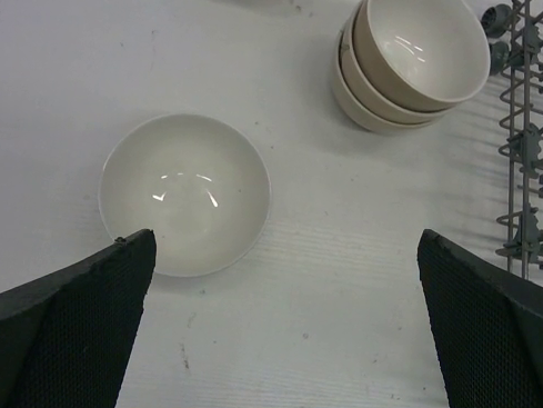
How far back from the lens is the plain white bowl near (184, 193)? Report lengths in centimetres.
roughly 36.5 centimetres
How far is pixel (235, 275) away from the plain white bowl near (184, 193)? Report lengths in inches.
roughly 3.1 inches
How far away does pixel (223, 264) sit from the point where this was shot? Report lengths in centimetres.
roughly 31.7 centimetres
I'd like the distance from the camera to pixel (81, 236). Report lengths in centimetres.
roughly 34.6 centimetres
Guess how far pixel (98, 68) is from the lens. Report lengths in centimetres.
roughly 37.5 centimetres
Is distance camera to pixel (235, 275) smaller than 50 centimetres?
yes
